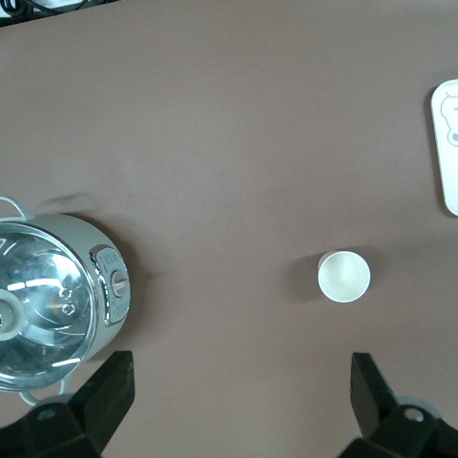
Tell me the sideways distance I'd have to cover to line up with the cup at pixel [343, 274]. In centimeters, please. right: 12.8 cm
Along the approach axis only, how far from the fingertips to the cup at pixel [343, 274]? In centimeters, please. 39.3 cm
